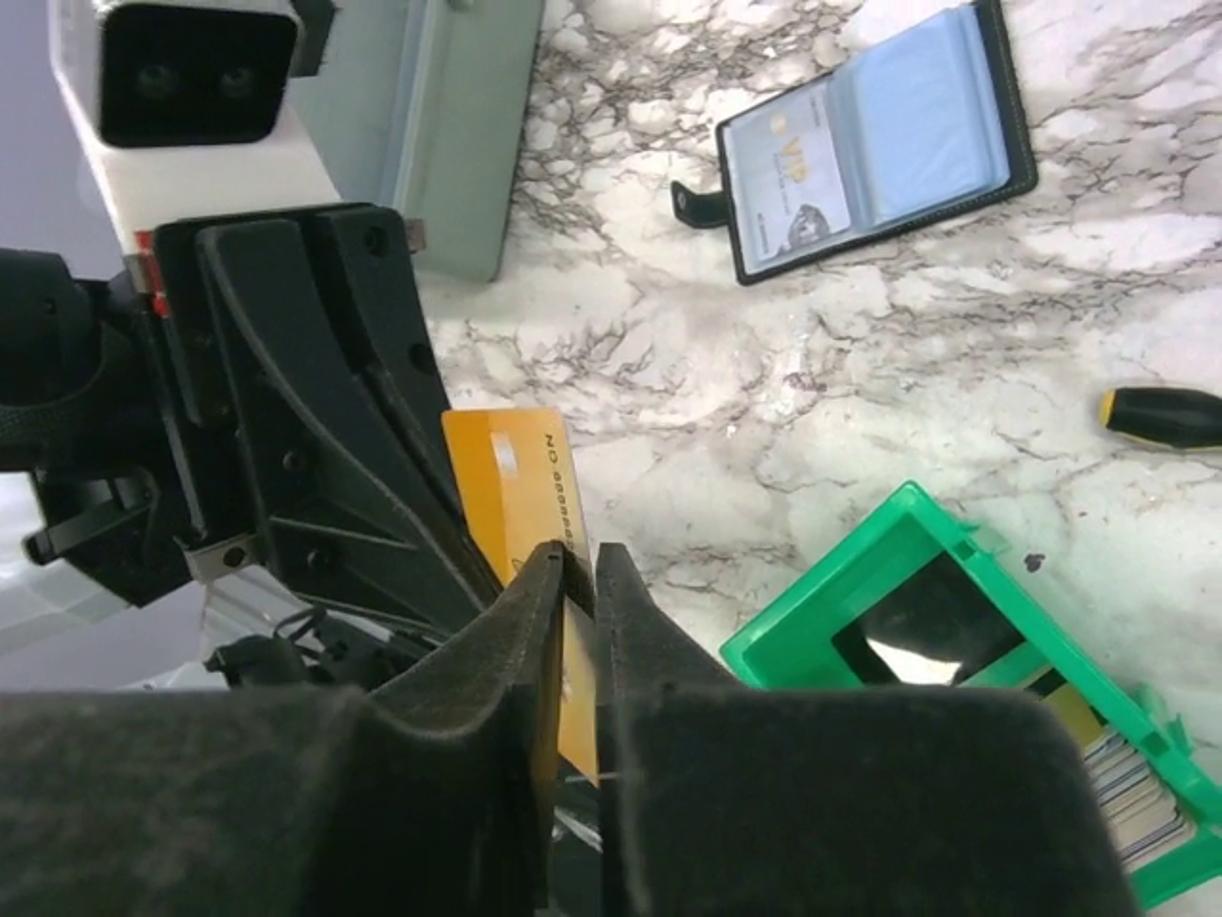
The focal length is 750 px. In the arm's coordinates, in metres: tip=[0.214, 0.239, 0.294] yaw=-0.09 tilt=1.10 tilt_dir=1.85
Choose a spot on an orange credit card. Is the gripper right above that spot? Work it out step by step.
Orange credit card: pixel (510, 457)
Where the gripper would land: (921, 552)
Offset right in the picture ~ -0.014 m
Offset up in the picture ~ 0.022 m
Picture right, in the arm's axes = (cos(yaw), sin(yaw)) = (cos(-0.09), sin(-0.09)) = (0.996, -0.090)
Picture up, in the arm's axes = (-sin(yaw), cos(yaw)) = (0.090, 0.996)
Move = offset right * picture right + offset up * picture up = -0.014 * (0.996, -0.090) + 0.022 * (0.090, 0.996) = (-0.012, 0.023) m
Goal = tip + move = (0.214, 0.239) + (-0.012, 0.023) = (0.202, 0.262) m
Length of the move = sqrt((-0.012)**2 + 0.023**2) = 0.026 m
Lined up (within 0.02 m)? 0.026 >= 0.02, so no
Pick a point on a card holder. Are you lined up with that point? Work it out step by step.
Card holder: pixel (909, 138)
Where the gripper would land: (921, 552)
Offset right in the picture ~ 0.006 m
Offset up in the picture ~ 0.209 m
Picture right, in the arm's axes = (cos(yaw), sin(yaw)) = (cos(-0.09), sin(-0.09)) = (0.996, -0.090)
Picture up, in the arm's axes = (-sin(yaw), cos(yaw)) = (0.090, 0.996)
Move = offset right * picture right + offset up * picture up = 0.006 * (0.996, -0.090) + 0.209 * (0.090, 0.996) = (0.025, 0.208) m
Goal = tip + move = (0.214, 0.239) + (0.025, 0.208) = (0.239, 0.447) m
Length of the move = sqrt(0.025**2 + 0.208**2) = 0.209 m
Lined up (within 0.02 m)? 0.209 >= 0.02, so no
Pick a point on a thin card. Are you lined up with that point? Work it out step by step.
Thin card: pixel (787, 170)
Where the gripper would land: (921, 552)
Offset right in the picture ~ -0.061 m
Offset up in the picture ~ 0.214 m
Picture right, in the arm's axes = (cos(yaw), sin(yaw)) = (cos(-0.09), sin(-0.09)) = (0.996, -0.090)
Picture up, in the arm's axes = (-sin(yaw), cos(yaw)) = (0.090, 0.996)
Move = offset right * picture right + offset up * picture up = -0.061 * (0.996, -0.090) + 0.214 * (0.090, 0.996) = (-0.041, 0.219) m
Goal = tip + move = (0.214, 0.239) + (-0.041, 0.219) = (0.173, 0.458) m
Length of the move = sqrt((-0.041)**2 + 0.219**2) = 0.223 m
Lined up (within 0.02 m)? 0.223 >= 0.02, so no
